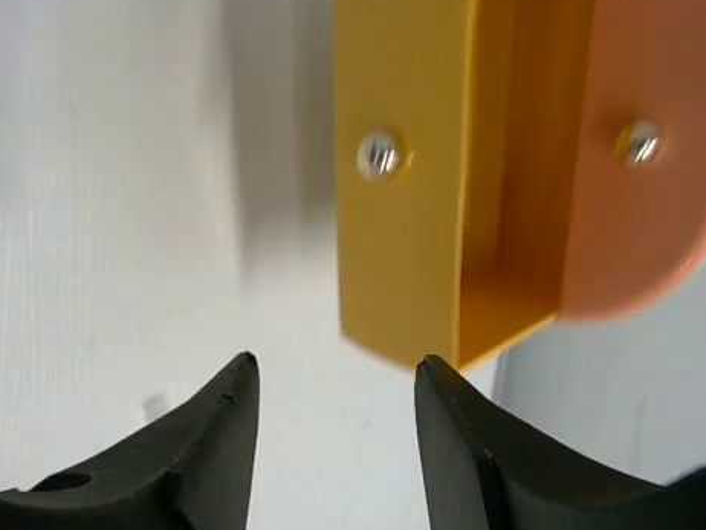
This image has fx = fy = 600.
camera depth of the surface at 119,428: 362 mm.
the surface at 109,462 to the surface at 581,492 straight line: 62 mm.
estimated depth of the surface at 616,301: 337 mm.
